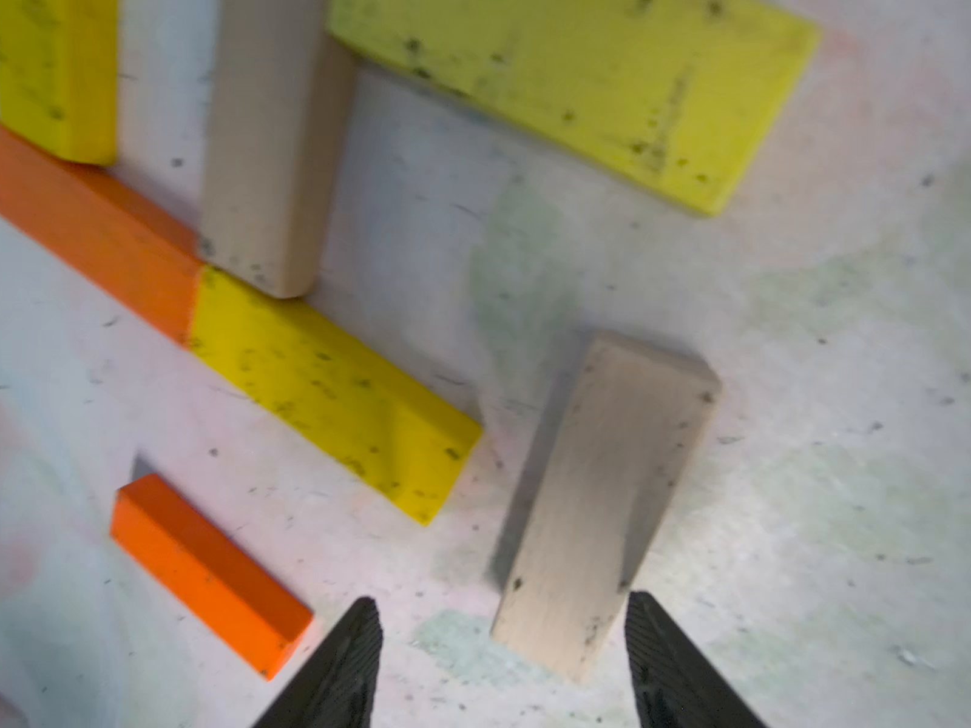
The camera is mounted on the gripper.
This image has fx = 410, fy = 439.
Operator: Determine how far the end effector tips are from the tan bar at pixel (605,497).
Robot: roughly 3.6 centimeters
